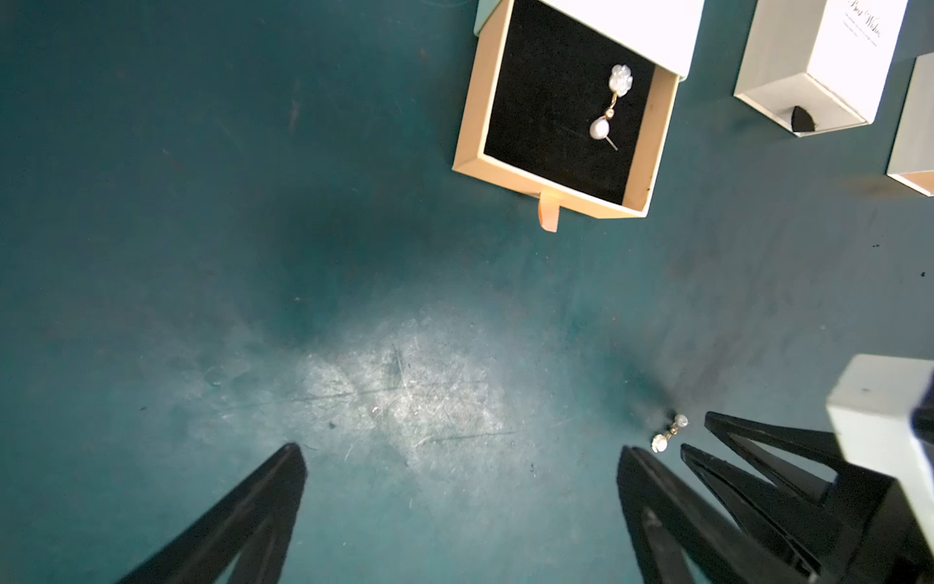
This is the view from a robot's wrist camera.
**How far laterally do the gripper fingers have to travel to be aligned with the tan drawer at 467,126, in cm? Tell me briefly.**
Estimate: 0.1 cm right.

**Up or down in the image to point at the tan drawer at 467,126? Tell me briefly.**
Up in the wrist-cam view.

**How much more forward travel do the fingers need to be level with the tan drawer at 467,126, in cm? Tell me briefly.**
The tan drawer at 467,126: 9.2 cm.

